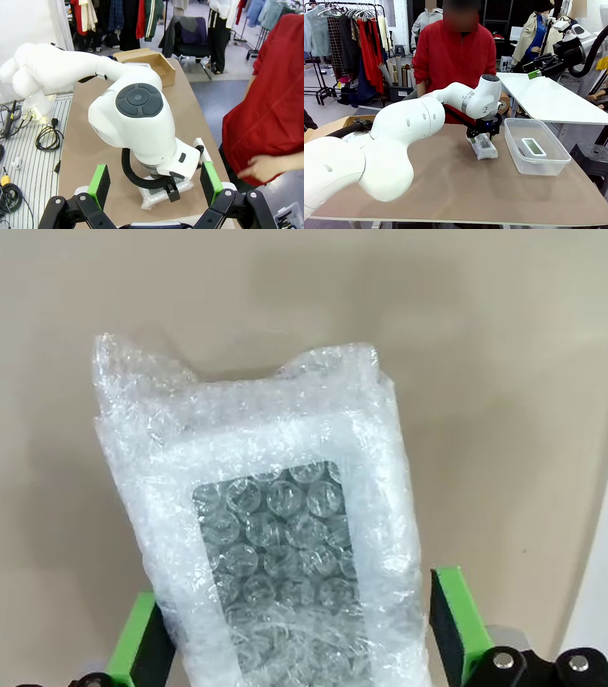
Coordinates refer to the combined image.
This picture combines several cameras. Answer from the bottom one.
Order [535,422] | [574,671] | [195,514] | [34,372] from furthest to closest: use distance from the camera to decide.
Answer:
[535,422] > [34,372] > [195,514] > [574,671]

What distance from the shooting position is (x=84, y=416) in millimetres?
169

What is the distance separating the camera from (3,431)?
167 mm

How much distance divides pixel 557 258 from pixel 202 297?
149mm

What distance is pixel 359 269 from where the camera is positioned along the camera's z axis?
16.7 cm

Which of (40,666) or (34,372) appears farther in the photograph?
(40,666)

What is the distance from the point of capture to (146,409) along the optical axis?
122mm

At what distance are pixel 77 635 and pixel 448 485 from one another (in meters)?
0.174

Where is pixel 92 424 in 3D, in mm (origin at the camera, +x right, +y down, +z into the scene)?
(-81, -13, 170)

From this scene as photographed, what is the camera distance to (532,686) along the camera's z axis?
0.090 meters

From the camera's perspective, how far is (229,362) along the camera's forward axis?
0.170m

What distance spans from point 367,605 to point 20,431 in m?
0.147

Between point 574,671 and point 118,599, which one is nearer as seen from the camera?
point 574,671

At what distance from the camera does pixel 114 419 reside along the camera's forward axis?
122 millimetres

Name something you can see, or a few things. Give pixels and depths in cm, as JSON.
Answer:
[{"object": "table", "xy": [27, 291], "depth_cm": 15.7}, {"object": "wrapped clock", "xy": [275, 594], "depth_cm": 13.0}]

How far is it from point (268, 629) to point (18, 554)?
0.123m

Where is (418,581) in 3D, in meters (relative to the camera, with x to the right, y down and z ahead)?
(0.034, 0.037, 0.136)

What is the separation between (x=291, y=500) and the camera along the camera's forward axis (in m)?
0.125
